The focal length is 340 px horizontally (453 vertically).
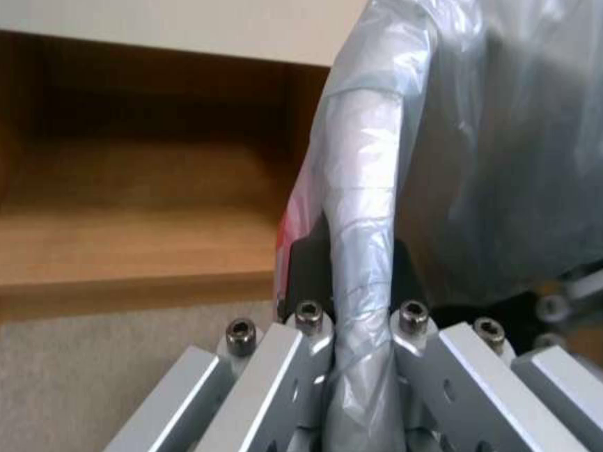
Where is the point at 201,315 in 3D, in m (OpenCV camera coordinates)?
(-0.131, 0.088, 0.449)

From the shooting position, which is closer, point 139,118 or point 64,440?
point 64,440

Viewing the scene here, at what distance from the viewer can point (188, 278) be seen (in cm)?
40.0

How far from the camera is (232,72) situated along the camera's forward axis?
58.2cm

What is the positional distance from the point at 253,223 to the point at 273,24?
0.785ft

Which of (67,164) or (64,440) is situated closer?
(64,440)

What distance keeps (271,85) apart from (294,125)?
0.312ft

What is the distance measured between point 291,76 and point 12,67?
377mm

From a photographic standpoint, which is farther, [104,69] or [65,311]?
[104,69]

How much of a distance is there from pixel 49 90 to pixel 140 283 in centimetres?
32.0

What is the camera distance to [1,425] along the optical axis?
0.341 metres

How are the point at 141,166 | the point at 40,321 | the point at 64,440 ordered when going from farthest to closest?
the point at 141,166
the point at 40,321
the point at 64,440

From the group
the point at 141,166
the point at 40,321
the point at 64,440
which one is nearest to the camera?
the point at 64,440

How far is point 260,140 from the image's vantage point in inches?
22.23

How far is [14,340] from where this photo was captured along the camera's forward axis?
385 mm

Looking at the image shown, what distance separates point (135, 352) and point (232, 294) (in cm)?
12.4

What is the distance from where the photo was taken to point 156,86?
572 mm

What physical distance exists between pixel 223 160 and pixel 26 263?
0.255 metres

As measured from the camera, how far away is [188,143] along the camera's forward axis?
52.6cm

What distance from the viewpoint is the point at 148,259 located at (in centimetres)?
39.9

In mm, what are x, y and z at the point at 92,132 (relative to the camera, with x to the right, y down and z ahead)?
(-304, -102, 497)

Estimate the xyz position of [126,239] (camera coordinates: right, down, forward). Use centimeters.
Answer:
(-20.8, 1.3, 40.8)

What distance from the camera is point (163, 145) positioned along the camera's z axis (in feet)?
1.675
